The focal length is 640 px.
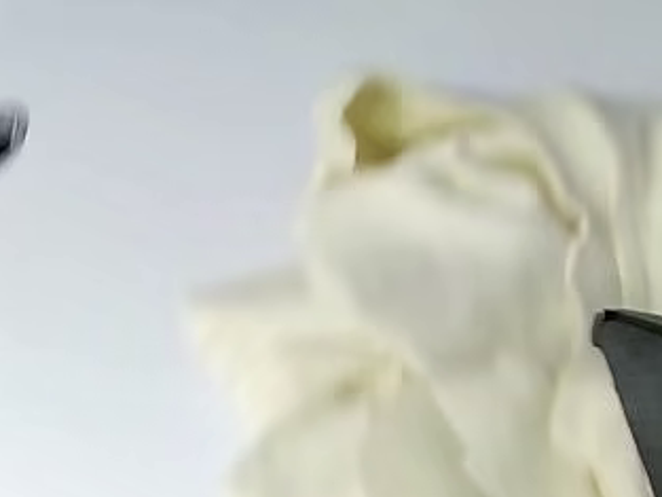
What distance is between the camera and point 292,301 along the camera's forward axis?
246 millimetres

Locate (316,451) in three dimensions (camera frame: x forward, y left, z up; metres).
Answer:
(0.211, 0.005, -0.069)

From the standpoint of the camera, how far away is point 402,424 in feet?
0.654

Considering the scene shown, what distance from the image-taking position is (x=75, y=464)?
263 mm

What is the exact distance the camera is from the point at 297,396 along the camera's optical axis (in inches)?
8.91

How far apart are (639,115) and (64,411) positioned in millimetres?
259

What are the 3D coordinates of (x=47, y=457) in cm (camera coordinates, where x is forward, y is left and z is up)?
(27.0, 12.3, -9.1)

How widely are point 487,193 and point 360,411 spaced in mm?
82

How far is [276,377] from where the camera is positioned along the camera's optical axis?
235 millimetres

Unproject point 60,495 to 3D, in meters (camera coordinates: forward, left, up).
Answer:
(0.256, 0.112, -0.103)

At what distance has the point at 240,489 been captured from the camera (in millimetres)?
218

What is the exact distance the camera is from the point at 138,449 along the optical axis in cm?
25.4

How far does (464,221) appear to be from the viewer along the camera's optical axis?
0.670 ft

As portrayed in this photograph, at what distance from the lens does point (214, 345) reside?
26.0 cm
